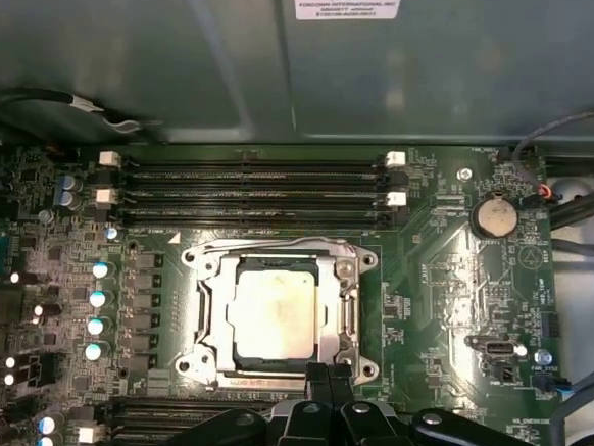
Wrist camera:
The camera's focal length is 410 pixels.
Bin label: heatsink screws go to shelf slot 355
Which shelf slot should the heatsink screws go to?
Slot 355

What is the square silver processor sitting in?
A metal-framed socket

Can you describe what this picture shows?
A gripper reaches toward a processor seated in its socket on a green circuit board, with memory slots above and below it and a metal panel behind.

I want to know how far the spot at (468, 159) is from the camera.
22 cm from the camera.

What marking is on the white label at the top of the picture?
Dark printed text

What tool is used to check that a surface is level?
A spirit level

